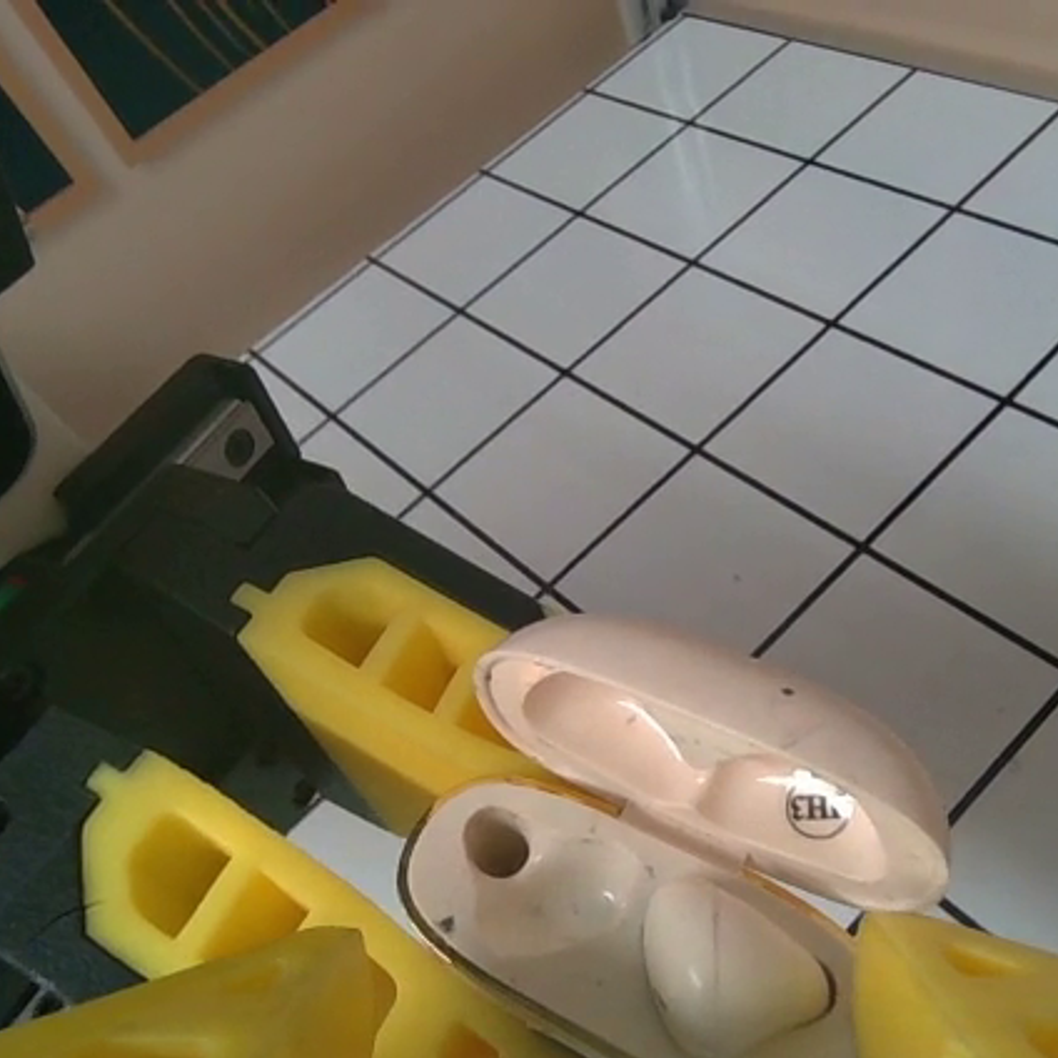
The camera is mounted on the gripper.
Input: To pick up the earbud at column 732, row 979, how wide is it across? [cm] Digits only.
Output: 1.4
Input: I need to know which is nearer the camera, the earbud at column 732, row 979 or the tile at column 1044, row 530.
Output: earbud
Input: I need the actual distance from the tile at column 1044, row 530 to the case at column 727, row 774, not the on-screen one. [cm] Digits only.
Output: 34.3
